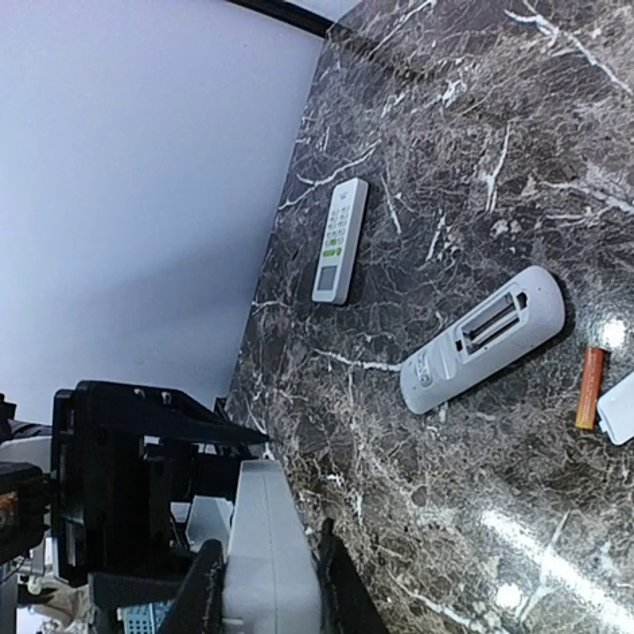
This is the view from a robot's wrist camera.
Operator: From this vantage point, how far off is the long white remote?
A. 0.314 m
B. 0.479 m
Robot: B.
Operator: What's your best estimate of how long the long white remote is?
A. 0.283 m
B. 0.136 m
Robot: B.
